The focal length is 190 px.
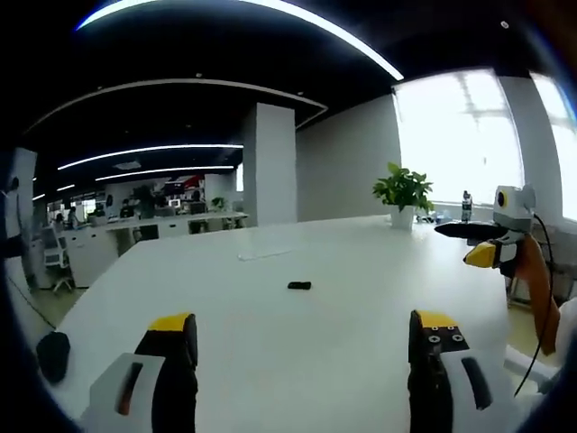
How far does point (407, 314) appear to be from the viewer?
219 millimetres

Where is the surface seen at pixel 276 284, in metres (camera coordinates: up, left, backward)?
(-0.110, 0.039, -0.356)

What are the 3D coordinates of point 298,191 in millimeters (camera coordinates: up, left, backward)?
(808, -53, -4274)

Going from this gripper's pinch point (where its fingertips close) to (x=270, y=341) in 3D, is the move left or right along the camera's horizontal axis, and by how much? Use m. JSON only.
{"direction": "left", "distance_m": 0.026}

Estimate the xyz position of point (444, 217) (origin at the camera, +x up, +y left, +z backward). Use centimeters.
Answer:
(6.8, -103.8, -105.3)

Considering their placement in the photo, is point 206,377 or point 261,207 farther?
point 261,207

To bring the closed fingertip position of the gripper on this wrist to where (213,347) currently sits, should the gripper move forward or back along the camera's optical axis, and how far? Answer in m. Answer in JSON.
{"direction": "forward", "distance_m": 0.040}

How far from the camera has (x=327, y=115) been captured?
3.22m

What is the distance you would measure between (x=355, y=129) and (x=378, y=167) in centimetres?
80.1

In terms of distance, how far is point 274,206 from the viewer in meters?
3.33

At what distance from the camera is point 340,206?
3.30 metres

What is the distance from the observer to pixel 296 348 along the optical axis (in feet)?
0.57

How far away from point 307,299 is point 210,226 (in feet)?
12.36

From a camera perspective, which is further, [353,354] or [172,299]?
[172,299]

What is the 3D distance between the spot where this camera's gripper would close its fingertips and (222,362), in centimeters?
11.1

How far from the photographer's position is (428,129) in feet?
6.05

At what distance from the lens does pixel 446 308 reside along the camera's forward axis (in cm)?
20.4

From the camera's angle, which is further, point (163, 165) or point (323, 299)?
point (163, 165)

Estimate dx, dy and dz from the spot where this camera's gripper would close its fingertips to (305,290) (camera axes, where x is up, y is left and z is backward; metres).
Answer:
(-0.061, -0.018, -0.206)

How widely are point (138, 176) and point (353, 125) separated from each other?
566.7cm

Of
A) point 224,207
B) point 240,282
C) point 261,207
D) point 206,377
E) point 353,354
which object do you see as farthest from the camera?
point 224,207

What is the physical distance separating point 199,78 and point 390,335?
10.168 ft

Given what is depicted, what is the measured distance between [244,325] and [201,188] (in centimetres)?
536.1

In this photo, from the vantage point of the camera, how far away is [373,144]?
2553 mm

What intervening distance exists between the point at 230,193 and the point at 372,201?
387.3 centimetres

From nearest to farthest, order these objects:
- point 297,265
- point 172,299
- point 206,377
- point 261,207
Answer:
point 206,377, point 172,299, point 297,265, point 261,207

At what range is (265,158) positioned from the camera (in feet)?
10.19
